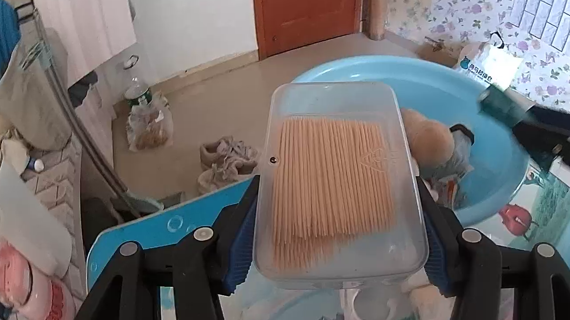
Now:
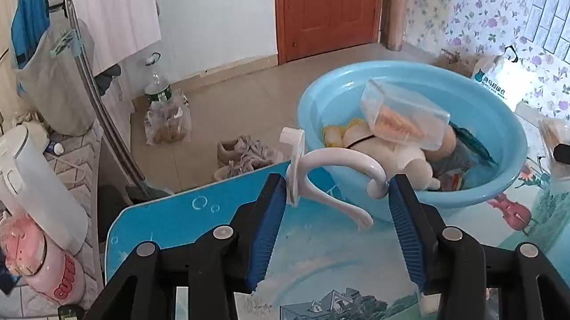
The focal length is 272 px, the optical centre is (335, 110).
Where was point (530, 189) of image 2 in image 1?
[529, 188]
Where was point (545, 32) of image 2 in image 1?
[531, 16]
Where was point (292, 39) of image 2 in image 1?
[272, 33]
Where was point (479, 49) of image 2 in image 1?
[464, 36]
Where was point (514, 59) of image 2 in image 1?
[500, 45]
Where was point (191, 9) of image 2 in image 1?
[167, 8]
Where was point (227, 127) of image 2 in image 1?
[209, 128]
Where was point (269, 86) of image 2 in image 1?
[250, 83]
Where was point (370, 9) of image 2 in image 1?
out of view
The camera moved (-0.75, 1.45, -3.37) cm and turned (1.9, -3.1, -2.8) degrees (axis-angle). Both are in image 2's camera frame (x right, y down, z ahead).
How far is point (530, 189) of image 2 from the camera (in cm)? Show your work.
Match in image 1: (529, 188)
Lens distortion: too large to triangulate
Depth ≈ 29.3 cm
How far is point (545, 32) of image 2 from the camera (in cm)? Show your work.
Match in image 1: (531, 16)
Lens distortion: too large to triangulate
Depth ≈ 113.1 cm
